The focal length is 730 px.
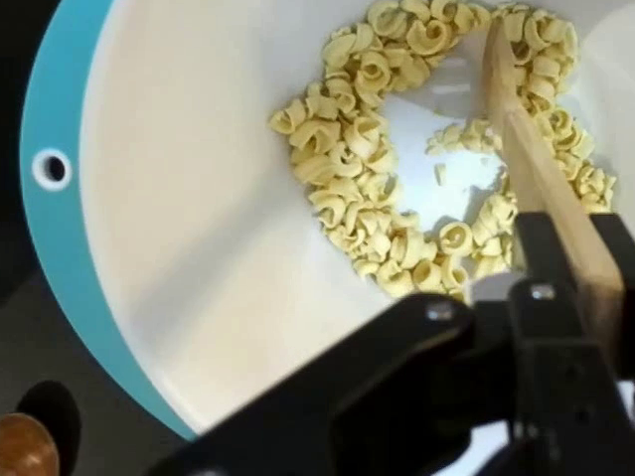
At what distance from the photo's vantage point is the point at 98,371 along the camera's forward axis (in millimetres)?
469

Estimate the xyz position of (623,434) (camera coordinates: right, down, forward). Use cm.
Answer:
(3.6, 2.4, 8.3)

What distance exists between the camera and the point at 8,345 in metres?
0.471

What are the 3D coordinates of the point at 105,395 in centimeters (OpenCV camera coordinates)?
(-12.4, 9.4, 47.2)

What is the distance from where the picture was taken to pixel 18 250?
0.458 metres

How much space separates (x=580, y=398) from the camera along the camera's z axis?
3.55 inches

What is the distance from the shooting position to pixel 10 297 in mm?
465

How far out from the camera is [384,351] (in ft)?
0.367

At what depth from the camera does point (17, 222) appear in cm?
45.4

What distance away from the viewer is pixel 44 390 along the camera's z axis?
1.560ft

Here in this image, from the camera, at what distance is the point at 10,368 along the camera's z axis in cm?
47.4

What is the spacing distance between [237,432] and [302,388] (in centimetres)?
1.2

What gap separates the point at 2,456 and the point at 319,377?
0.420 meters

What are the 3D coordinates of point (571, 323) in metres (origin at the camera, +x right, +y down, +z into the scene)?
(0.041, 0.014, 0.113)

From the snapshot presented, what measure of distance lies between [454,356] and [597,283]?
3.5 centimetres
